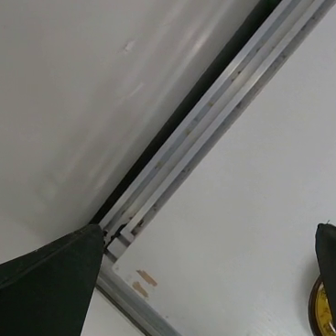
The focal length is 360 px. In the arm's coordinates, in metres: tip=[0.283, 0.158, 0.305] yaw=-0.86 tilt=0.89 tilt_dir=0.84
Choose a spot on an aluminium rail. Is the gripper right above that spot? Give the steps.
Aluminium rail: pixel (218, 118)
Spot straight below the gripper: (252, 203)
Offset right in the image ~ -0.043 m
Offset up in the image ~ 0.107 m
Image right, in the arm's axes = (cos(yaw), sin(yaw)) = (cos(-0.86), sin(-0.86)) = (0.652, -0.758)
Image up, in the arm's axes = (-sin(yaw), cos(yaw)) = (0.758, 0.652)
Move = offset right * image right + offset up * image up = -0.043 * (0.652, -0.758) + 0.107 * (0.758, 0.652) = (0.053, 0.102) m
Goal = tip + move = (0.283, 0.158) + (0.053, 0.102) = (0.336, 0.260) m
Distance to move = sqrt(0.053**2 + 0.102**2) = 0.115 m
Lined up (within 0.02 m)? 0.115 >= 0.02, so no
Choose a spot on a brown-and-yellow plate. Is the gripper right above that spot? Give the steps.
Brown-and-yellow plate: pixel (323, 319)
Spot straight below the gripper: (252, 203)
Offset right in the image ~ 0.083 m
Offset up in the image ~ -0.135 m
Image right, in the arm's axes = (cos(yaw), sin(yaw)) = (cos(-0.86), sin(-0.86)) = (0.652, -0.758)
Image up, in the arm's axes = (-sin(yaw), cos(yaw)) = (0.758, 0.652)
Move = offset right * image right + offset up * image up = 0.083 * (0.652, -0.758) + (-0.135) * (0.758, 0.652) = (-0.048, -0.151) m
Goal = tip + move = (0.283, 0.158) + (-0.048, -0.151) = (0.235, 0.007) m
Distance to move = sqrt((-0.048)**2 + (-0.151)**2) = 0.158 m
Lined up (within 0.02 m)? 0.158 >= 0.02, so no
